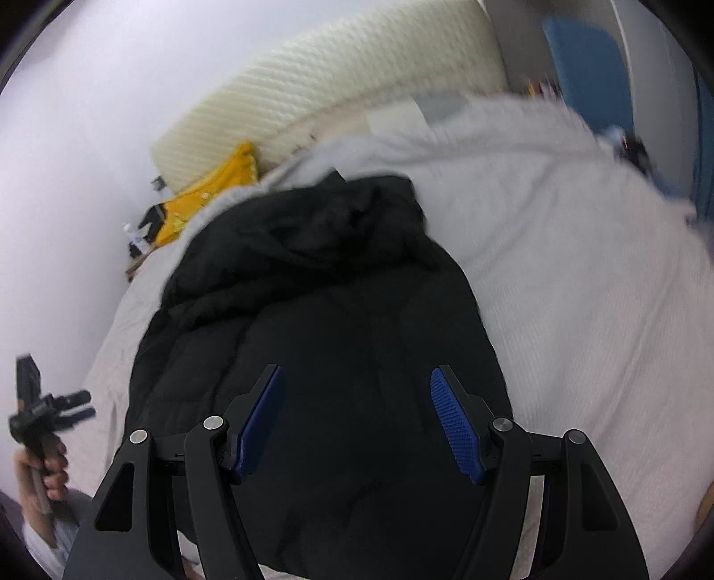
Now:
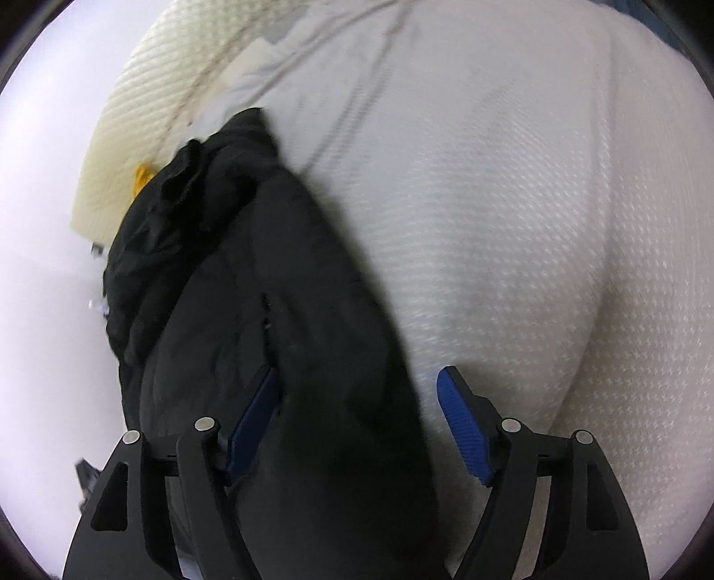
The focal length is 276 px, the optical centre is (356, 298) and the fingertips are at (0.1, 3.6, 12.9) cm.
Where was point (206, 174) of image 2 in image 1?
[377, 223]
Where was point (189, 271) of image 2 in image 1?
[311, 286]
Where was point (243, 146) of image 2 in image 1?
[415, 220]
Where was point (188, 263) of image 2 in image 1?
[313, 279]
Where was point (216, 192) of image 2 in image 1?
[385, 246]
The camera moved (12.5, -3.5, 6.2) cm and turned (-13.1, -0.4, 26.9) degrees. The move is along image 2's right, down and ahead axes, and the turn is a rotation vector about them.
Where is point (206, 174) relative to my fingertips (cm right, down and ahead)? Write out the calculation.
In image 1: (377, 223)
Lens distortion: too large to triangulate
Depth by eye ≈ 22.6 cm
Right of the camera ≈ -15.0 cm
Down from the camera ≈ -12.4 cm
Offset = (right, down, depth) - fingertips = (-15.0, -12.4, 22.6) - (0.1, 3.6, 12.9) = (-15.1, -16.0, 9.7) cm
Between the fingers? no
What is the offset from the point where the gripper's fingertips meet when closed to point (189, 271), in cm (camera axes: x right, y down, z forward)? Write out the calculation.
In image 1: (311, 286)
Lens distortion: too large to triangulate
Depth by eye ≈ 26.3 cm
Right of the camera ≈ -18.4 cm
Down from the camera ≈ -2.9 cm
Offset = (right, down, depth) - fingertips = (-18.4, -2.9, 26.3) - (0.1, 3.6, 12.9) = (-18.5, -6.5, 13.4) cm
Between the fingers? no
